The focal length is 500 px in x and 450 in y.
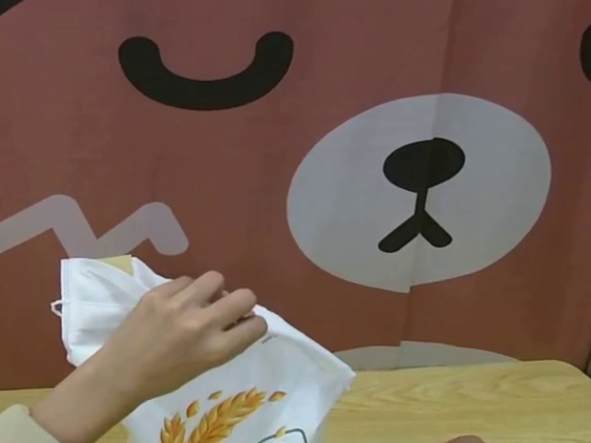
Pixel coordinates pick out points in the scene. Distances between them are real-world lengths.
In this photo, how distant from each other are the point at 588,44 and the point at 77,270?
61.3 centimetres

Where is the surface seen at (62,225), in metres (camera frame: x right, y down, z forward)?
(-0.280, 0.006, 0.561)

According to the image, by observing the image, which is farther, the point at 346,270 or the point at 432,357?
the point at 432,357

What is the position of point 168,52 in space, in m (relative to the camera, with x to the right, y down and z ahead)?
(-0.131, -0.195, 0.502)

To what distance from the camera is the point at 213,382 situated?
1.315 ft

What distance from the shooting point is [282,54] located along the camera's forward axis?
21.09 inches

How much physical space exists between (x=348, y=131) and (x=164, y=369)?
1.282 ft

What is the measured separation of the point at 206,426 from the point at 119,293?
0.143 metres

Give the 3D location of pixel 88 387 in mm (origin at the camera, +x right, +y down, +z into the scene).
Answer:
(-131, 118, 298)

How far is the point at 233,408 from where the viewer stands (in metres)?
0.400

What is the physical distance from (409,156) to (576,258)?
286mm

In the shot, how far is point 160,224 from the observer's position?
1.926ft

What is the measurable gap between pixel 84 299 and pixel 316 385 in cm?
22.1

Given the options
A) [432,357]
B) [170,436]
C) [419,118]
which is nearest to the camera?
[170,436]

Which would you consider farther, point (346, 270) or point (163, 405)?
point (346, 270)

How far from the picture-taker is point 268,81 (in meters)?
0.546

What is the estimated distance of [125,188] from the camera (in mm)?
561

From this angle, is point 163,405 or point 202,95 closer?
point 163,405

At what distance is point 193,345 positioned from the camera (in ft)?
0.997

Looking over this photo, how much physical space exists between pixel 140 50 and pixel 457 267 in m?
0.497

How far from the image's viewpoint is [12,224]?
54.5 cm

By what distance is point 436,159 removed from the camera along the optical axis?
0.634 metres

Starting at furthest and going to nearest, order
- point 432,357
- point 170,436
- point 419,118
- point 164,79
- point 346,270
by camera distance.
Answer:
point 432,357 → point 346,270 → point 419,118 → point 164,79 → point 170,436
